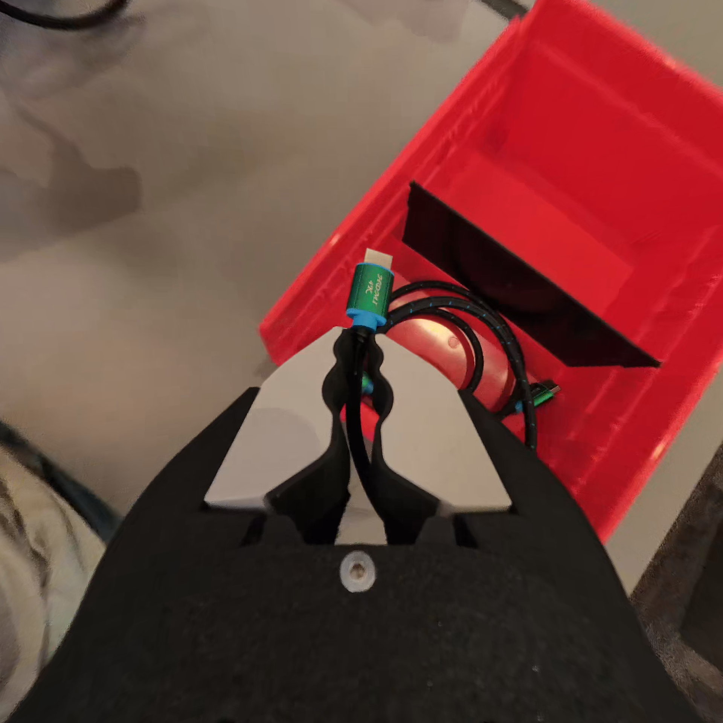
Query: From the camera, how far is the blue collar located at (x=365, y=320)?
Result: 0.137 meters.
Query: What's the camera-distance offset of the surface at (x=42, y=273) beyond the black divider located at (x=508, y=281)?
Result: 0.043 meters.
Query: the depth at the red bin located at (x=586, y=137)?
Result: 0.236 meters.
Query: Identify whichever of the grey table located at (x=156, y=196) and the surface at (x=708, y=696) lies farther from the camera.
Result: The surface at (x=708, y=696).
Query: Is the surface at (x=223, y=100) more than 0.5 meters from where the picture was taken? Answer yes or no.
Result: No.
